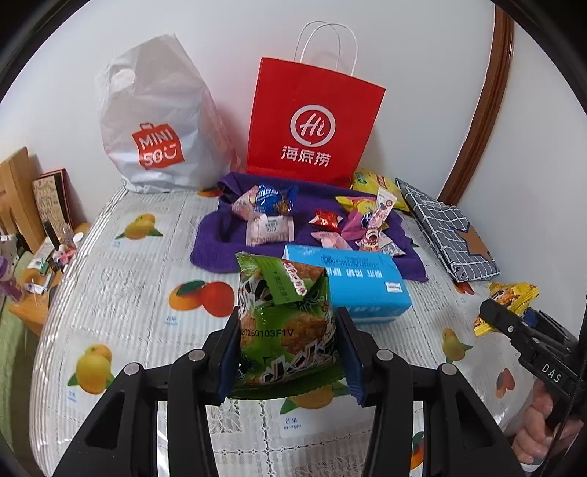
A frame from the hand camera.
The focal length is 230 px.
If this photo were converted to a disparity image with closer points shown lighter, which would be darker, the green snack packet at column 284, row 323 or the blue tissue pack?
the blue tissue pack

Viewed in portrait after a clockwise quarter-turn, does the white plastic bag at column 158, row 132 lie toward the bottom or top?
top

Sorting items by how far they are from the camera, farthest first, does the blue tissue pack come after the green snack packet at column 284, row 323?
no

